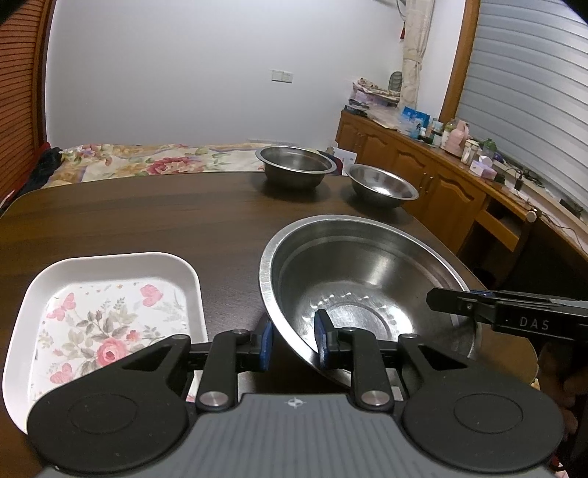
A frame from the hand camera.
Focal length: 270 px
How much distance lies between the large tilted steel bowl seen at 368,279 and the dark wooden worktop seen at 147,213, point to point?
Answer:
26.8 centimetres
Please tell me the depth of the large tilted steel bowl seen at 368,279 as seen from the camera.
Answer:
25.3 centimetres
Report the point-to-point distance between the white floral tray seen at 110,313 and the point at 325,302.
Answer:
17.7 centimetres
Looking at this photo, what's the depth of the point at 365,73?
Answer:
199.3 centimetres
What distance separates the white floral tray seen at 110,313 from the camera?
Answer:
17.0 centimetres
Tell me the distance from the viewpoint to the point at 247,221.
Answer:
32.8 centimetres
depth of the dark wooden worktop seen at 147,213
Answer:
30.1 centimetres
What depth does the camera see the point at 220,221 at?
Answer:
31.6 centimetres
